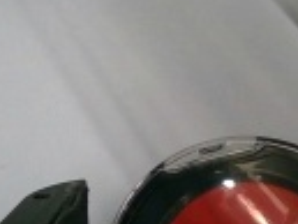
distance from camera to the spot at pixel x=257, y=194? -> Approx. 10.9 cm.
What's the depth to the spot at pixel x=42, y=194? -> Approx. 9.3 cm.
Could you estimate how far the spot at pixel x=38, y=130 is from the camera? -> Approx. 13.3 cm.
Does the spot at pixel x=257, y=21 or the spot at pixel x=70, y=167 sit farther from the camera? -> The spot at pixel x=257, y=21.
